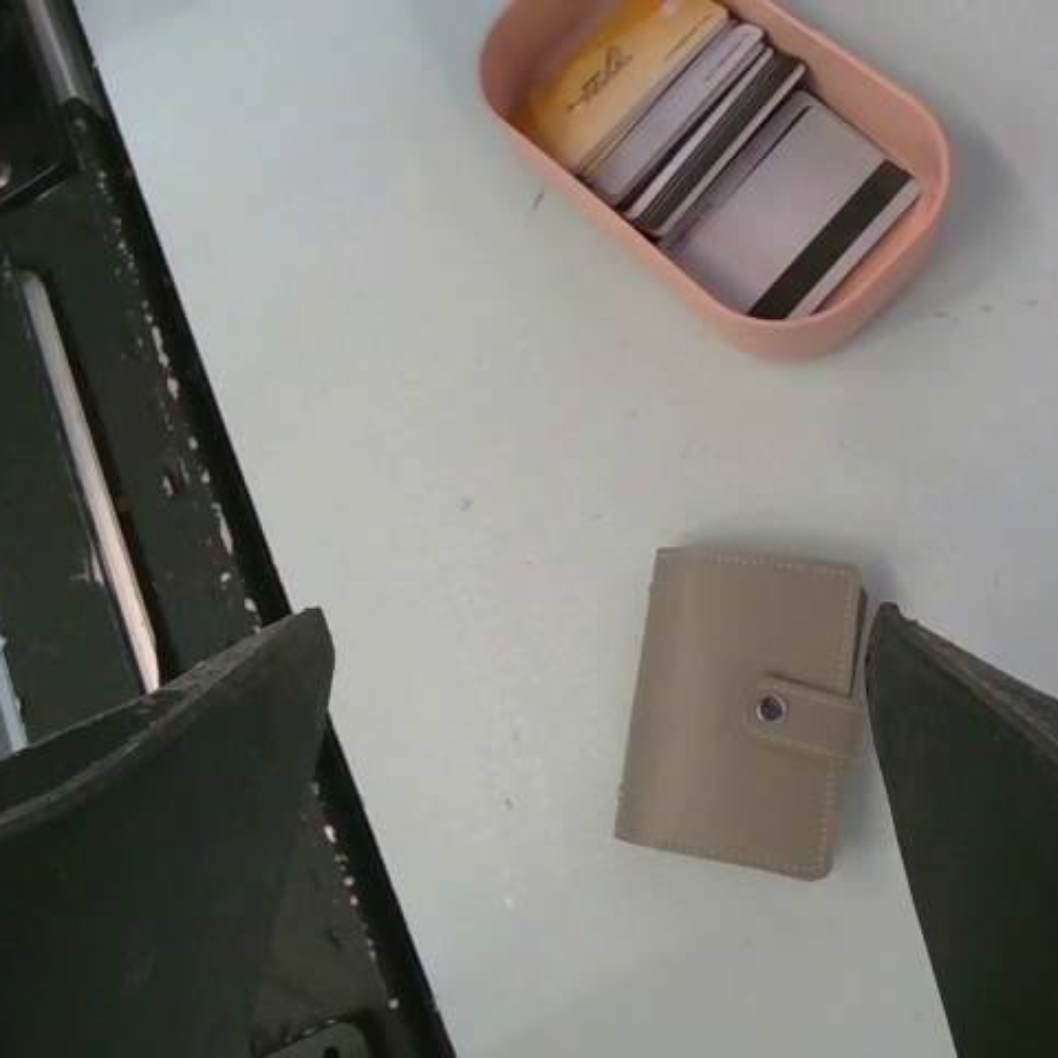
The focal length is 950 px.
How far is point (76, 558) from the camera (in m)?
0.419
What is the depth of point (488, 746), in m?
0.365
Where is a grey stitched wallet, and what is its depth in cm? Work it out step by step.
Location: (743, 717)
Edges: (725, 861), (771, 558)
Size in pixels = √((771 - 725)² + (861 - 558)²) = 306 px
True size ≈ 10.2 cm
Depth = focal length × true size / size in pixels = 950 × 10.2 / 306 = 31.7 cm
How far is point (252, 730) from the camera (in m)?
0.114
